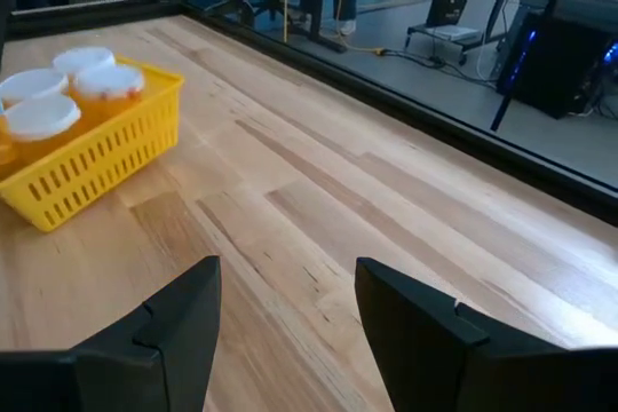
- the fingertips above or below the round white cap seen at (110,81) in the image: below
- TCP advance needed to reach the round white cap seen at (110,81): 18.6 cm
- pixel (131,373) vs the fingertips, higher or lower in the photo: lower
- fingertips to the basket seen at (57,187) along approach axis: 12.4 cm
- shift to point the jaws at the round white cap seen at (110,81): 11.8 cm to the left / 4.7 cm up
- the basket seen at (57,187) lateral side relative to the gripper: left
